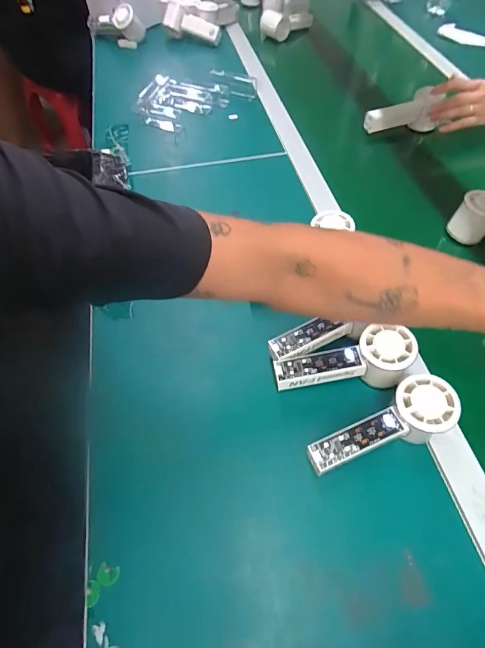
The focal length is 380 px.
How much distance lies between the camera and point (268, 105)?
829 millimetres

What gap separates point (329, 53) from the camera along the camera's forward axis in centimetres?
109.9

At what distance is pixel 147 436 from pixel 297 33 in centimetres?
107.3

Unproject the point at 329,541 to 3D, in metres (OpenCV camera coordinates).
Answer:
(0.096, 0.238, 0.413)

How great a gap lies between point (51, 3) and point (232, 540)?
127.8 centimetres

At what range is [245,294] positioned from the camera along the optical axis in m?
0.297

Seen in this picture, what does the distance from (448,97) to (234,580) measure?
82.7 cm

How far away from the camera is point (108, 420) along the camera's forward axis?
19.28 inches

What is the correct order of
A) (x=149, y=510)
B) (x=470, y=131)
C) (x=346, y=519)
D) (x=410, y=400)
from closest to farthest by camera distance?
1. (x=410, y=400)
2. (x=346, y=519)
3. (x=149, y=510)
4. (x=470, y=131)

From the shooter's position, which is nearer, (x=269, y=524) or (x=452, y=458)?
(x=452, y=458)

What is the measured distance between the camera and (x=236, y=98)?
775 mm

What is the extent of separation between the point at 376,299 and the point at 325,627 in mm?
315

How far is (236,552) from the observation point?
0.430 m

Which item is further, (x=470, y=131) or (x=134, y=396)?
(x=470, y=131)

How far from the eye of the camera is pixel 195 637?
0.379 meters

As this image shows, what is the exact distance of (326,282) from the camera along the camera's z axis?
0.989 feet

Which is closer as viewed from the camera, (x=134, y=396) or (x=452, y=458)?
(x=452, y=458)

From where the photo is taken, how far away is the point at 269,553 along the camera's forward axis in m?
0.422

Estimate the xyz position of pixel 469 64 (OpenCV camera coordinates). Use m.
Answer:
(0.632, -0.722, 1.050)

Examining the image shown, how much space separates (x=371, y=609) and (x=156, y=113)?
2.720 ft

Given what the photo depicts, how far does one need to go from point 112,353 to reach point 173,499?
199mm

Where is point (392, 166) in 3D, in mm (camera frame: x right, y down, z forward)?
(318, -332, 798)

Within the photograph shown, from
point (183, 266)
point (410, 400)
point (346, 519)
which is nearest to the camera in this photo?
point (183, 266)
